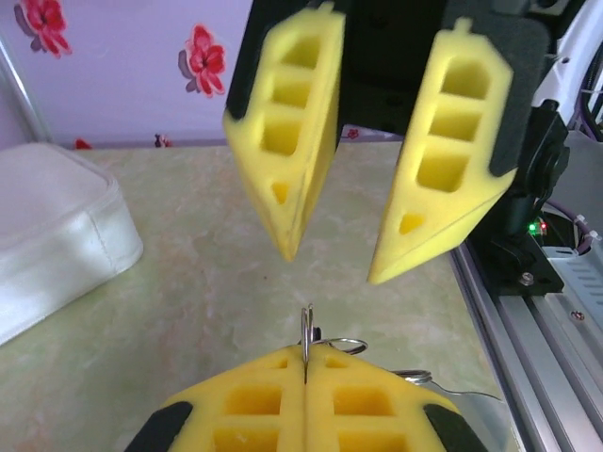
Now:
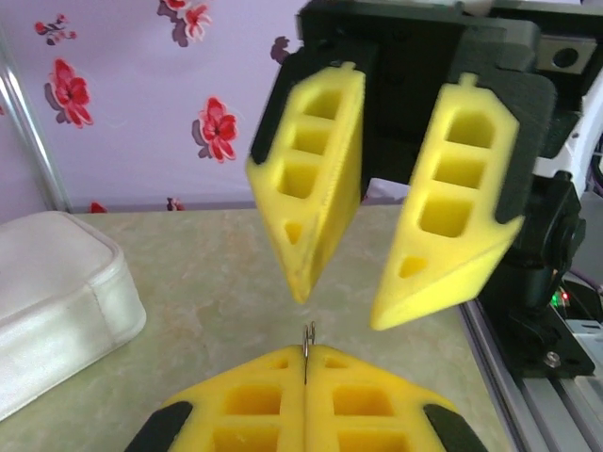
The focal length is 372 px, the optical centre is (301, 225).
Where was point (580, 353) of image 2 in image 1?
[552, 274]
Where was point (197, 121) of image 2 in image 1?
[183, 51]
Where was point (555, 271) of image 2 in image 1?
[537, 199]
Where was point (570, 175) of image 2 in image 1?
[557, 104]
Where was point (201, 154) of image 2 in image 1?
[188, 88]
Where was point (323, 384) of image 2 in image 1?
on the gripper
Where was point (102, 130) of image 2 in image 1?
[82, 60]
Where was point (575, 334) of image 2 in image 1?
[549, 258]
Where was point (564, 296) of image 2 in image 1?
[543, 226]
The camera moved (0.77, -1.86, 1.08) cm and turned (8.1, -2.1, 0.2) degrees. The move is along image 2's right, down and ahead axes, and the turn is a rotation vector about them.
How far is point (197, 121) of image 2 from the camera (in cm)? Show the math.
In image 1: (183, 51)
Lens distortion: small
With the camera's turn undone = (183, 51) rotated by (-8.1, 2.1, -0.2) degrees = (203, 113)
Shift in y = 113 − 121 = -8 px, too small to triangulate
Depth ≈ 67.8 cm
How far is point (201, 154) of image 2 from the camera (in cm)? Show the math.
In image 1: (188, 88)
Lens distortion: small
With the camera's turn undone = (188, 88) rotated by (-8.1, 2.1, -0.2) degrees = (207, 147)
Shift in y = 147 − 154 = -7 px, too small to triangulate
Depth ≈ 70.7 cm
